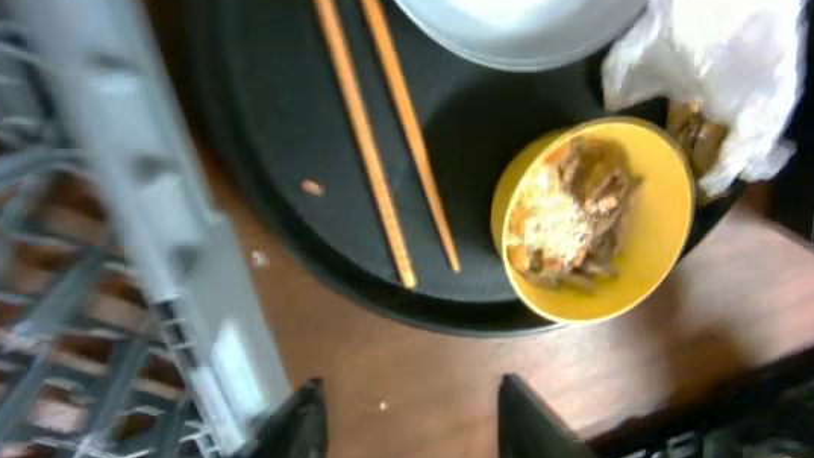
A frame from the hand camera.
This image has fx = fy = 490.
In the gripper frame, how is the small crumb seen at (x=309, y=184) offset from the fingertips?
Left by 5.9 centimetres / down by 2.7 centimetres / forward by 18.7 centimetres
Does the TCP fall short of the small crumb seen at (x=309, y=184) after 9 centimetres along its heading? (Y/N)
Y
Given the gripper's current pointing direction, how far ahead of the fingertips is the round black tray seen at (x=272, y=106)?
~18.8 centimetres
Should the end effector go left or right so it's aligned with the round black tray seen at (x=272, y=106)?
Left
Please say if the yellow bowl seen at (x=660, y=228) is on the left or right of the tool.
Right
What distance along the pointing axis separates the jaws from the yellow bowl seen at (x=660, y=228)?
~19.9 centimetres
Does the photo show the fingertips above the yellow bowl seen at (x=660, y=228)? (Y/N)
N
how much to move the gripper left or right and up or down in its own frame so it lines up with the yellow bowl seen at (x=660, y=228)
Right by 15.0 centimetres / down by 6.0 centimetres
